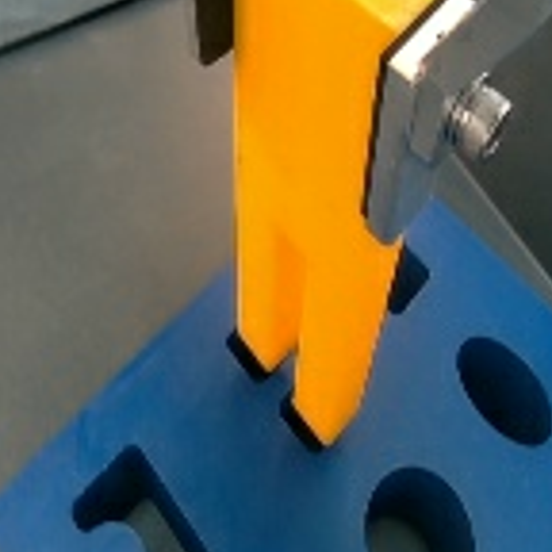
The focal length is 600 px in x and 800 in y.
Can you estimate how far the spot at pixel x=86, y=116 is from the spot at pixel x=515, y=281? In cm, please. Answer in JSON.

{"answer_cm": 27.2}

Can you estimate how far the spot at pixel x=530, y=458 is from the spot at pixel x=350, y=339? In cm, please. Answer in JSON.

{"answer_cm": 11.1}

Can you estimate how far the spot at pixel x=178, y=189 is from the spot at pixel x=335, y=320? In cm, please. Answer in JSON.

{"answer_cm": 20.1}

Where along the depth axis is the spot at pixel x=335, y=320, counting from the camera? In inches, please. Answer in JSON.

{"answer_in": 7.4}

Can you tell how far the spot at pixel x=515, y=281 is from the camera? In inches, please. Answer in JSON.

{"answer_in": 11.4}

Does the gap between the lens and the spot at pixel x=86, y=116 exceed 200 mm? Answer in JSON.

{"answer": true}

